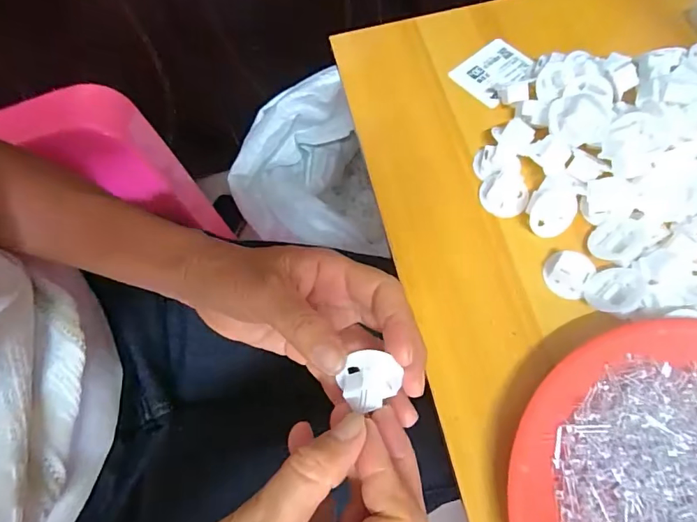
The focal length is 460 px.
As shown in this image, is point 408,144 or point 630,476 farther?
point 408,144

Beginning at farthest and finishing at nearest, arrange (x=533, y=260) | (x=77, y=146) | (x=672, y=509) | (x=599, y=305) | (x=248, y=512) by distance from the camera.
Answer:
(x=77, y=146), (x=533, y=260), (x=599, y=305), (x=672, y=509), (x=248, y=512)

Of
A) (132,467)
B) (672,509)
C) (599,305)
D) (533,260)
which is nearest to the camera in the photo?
(672,509)

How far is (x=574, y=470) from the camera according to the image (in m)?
0.23

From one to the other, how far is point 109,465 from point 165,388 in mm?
65

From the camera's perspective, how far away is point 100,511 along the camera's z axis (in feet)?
1.10

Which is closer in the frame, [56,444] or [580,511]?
[580,511]

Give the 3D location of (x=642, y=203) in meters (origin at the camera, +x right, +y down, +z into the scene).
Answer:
(0.188, -0.037, 0.287)

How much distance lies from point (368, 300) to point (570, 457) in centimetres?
13.4

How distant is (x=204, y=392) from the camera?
1.247 ft

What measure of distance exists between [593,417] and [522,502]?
61mm

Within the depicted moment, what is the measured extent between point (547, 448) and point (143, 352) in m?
0.31

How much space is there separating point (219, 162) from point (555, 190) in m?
0.67

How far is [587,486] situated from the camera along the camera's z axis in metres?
0.22

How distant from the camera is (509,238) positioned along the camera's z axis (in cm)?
30.6

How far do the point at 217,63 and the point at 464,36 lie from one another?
468 mm

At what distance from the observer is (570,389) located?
0.788ft

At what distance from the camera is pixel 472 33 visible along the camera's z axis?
0.42 metres

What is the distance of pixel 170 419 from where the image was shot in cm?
36.8

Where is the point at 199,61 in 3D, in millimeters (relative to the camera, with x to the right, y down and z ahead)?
(-229, -308, 751)

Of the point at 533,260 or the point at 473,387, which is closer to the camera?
the point at 473,387

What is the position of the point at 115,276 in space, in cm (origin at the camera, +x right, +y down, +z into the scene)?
(-15.1, 1.1, 31.2)

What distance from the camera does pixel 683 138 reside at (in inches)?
11.25
